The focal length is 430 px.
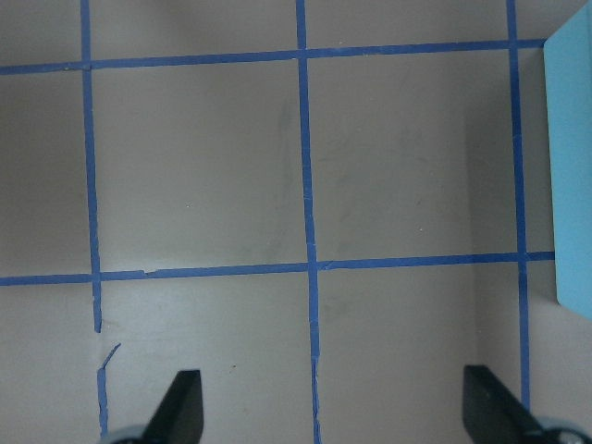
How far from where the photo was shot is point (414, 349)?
491 millimetres

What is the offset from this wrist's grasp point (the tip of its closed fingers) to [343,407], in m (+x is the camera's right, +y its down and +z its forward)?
(0.038, 0.158, 0.334)

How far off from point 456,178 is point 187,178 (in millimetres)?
306

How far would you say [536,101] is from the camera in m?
0.48

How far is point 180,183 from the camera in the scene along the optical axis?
0.49 metres

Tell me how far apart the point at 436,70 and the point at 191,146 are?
0.949ft

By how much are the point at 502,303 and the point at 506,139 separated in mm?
188

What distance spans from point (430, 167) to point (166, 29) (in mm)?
337

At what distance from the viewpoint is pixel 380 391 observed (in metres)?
0.49

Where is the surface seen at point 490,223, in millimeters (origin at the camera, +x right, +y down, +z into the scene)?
(216, 5, 487)

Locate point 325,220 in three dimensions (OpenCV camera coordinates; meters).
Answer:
(0.027, 0.002, 0.488)

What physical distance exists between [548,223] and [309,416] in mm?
353

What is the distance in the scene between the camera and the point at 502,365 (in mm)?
492

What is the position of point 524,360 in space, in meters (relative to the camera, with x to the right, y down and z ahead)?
(0.257, 0.163, 0.492)

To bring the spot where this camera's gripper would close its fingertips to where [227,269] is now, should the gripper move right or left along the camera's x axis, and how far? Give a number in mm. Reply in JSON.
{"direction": "left", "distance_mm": 96}

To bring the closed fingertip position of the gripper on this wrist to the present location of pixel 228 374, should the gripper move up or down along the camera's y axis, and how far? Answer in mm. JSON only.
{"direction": "down", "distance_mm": 119}

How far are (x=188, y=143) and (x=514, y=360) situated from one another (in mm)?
449

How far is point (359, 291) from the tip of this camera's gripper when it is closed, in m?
0.34

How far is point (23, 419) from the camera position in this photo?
1.620 feet

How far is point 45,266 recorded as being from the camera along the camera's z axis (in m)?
0.49

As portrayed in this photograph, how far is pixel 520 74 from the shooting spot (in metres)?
0.48

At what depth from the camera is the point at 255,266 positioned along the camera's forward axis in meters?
0.49
